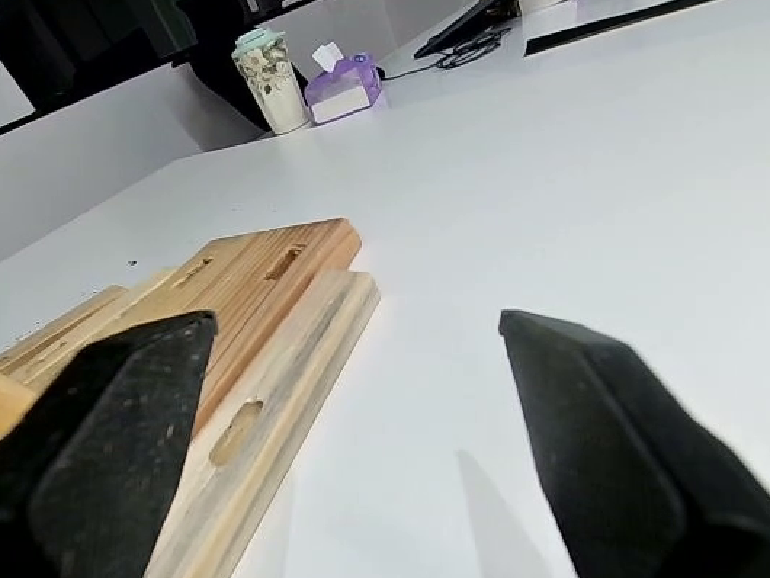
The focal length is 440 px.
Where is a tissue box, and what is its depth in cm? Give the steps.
Location: (345, 90)
Endpoints: (306, 101), (376, 75)
Span in the image = sqrt((376 - 306)^2 + (101 - 75)^2) = 75 px
Physical span ≈ 11.5 cm
Distance = focal length * physical span / span in the image = 440 * 11.5 / 75 = 67.5 cm
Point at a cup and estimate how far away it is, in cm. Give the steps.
Location: (260, 54)
Endpoints: (250, 87), (293, 74)
Span in the image = sqrt((293 - 250)^2 + (87 - 74)^2) = 45 px
Physical span ≈ 7.2 cm
Distance = focal length * physical span / span in the image = 440 * 7.2 / 45 = 70.4 cm
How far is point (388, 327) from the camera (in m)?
0.217
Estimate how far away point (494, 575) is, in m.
0.115
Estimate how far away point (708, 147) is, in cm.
23.8
